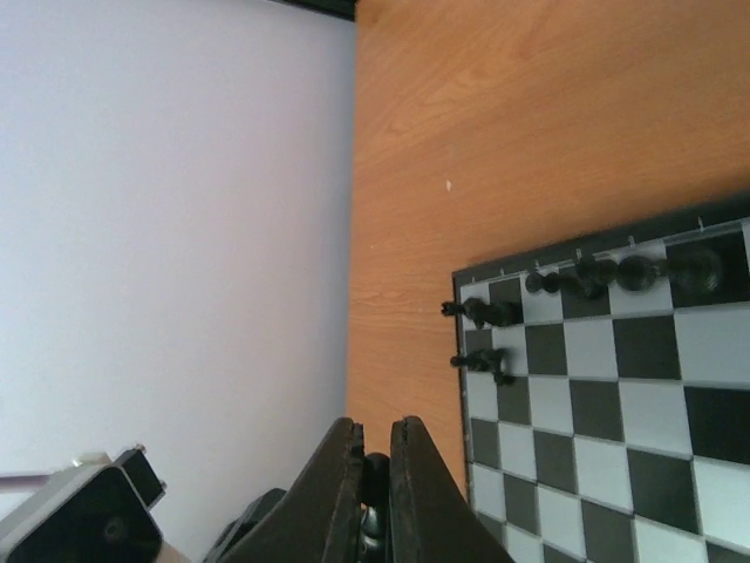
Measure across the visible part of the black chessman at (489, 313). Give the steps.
Real size ≈ 5.4 cm
Edge pixels: (442, 313), (520, 313)
Apparent size = 520 - 442 = 78 px
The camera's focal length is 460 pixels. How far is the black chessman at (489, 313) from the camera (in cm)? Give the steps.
Depth = focal length * real size / apparent size = 460 * 5.4 / 78 = 31.8 cm
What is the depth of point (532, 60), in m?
0.311
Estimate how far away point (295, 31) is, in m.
0.633
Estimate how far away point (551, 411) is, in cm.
26.6
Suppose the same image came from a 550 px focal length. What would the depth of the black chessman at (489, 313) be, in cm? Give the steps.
Depth = focal length * real size / apparent size = 550 * 5.4 / 78 = 38.1 cm
